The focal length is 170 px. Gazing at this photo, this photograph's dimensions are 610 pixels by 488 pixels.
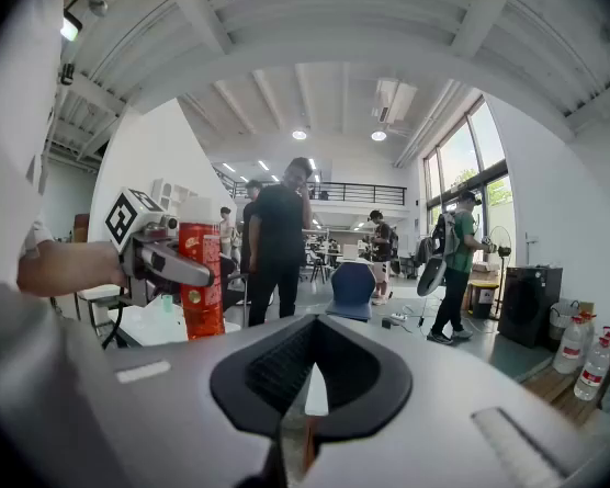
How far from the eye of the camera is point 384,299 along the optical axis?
103.90 inches

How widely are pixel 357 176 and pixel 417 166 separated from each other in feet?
7.667

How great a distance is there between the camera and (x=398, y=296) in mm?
3066

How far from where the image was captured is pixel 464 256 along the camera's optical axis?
1.226m

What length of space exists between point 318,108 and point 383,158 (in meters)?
3.239

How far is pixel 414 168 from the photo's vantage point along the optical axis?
5038mm

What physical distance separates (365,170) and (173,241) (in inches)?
278.76

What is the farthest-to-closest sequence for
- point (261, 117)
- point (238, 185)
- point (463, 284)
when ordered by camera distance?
point (238, 185), point (261, 117), point (463, 284)

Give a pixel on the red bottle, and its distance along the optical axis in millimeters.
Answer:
(201, 315), 198 millimeters

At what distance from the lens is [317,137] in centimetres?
619.8

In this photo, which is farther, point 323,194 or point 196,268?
point 323,194

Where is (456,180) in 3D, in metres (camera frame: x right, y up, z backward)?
(3.970, 1.645, -3.179)

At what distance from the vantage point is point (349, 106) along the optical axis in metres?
4.448

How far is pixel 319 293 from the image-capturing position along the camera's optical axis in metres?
3.320

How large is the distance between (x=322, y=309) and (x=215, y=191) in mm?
3954

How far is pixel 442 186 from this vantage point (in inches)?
148.69

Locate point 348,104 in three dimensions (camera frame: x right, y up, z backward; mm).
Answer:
(1372, 4620, -4362)

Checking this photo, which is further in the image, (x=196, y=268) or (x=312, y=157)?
(x=312, y=157)
